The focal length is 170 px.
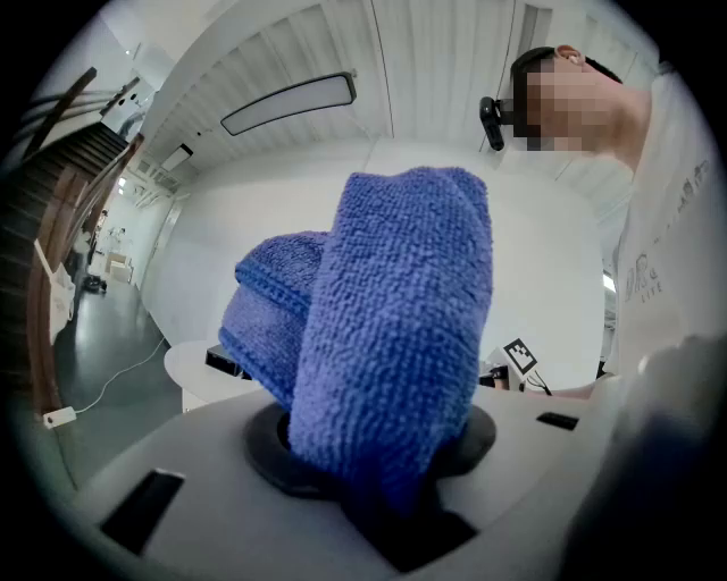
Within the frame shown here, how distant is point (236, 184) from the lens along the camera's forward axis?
4.785ft

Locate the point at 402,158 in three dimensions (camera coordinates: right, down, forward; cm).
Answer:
(27.2, -94.9, 106.4)

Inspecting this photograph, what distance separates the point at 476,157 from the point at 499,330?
1214 mm

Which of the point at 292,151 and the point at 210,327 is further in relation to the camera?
the point at 292,151

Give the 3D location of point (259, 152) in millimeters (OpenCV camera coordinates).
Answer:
(-1243, -1593, 1511)

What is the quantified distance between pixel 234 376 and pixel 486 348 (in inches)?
42.98

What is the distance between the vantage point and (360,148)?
1.173 m

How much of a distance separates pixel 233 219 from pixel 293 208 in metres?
0.715

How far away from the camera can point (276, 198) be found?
4.018 feet

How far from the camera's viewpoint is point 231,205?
1372mm

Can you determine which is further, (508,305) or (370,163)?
(370,163)

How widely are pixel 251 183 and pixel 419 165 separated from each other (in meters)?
1.578

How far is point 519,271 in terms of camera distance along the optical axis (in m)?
0.727

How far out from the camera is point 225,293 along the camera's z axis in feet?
3.679

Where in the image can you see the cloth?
(386, 330)

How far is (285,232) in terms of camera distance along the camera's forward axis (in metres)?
1.110

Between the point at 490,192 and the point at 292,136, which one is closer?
the point at 490,192

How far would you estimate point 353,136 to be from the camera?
1206mm
